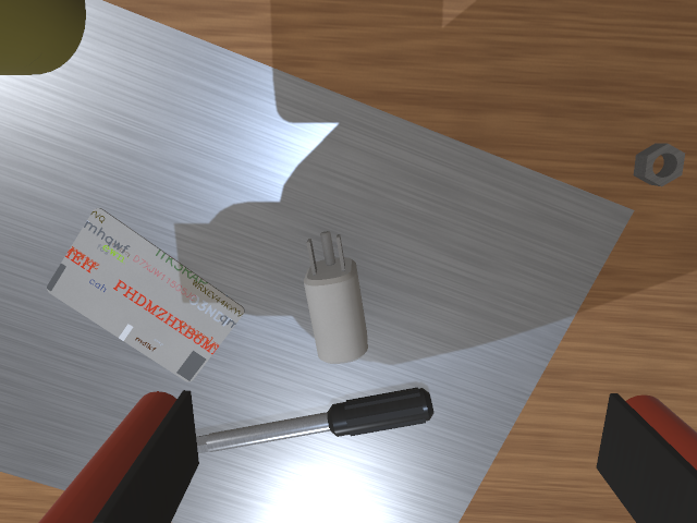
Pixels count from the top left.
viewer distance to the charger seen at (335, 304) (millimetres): 180
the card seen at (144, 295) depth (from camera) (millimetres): 217
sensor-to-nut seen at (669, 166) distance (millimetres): 194
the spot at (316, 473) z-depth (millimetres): 247
